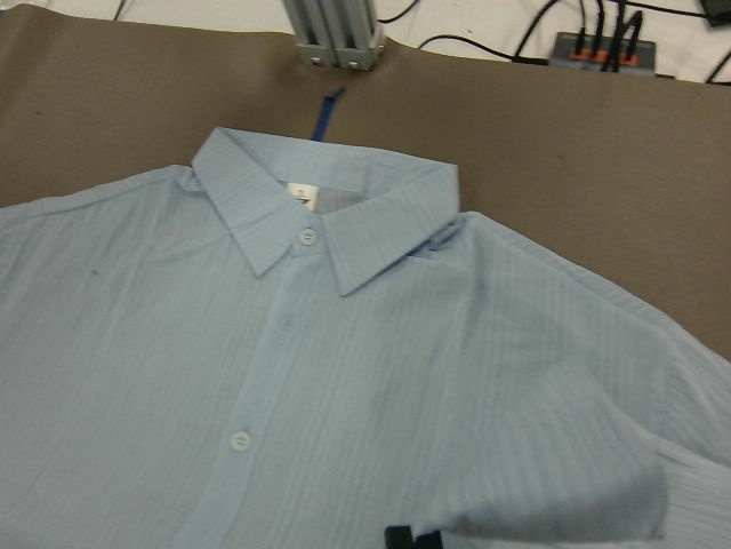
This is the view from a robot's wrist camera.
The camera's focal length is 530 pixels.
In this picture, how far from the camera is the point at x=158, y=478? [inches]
~13.5 in
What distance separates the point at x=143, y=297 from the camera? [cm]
~39.7 cm
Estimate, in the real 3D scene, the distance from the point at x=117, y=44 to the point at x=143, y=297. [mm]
~271 mm
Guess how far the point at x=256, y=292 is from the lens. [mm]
~383 mm
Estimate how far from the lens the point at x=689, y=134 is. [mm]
~370 mm
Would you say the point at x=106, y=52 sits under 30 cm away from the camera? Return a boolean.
False
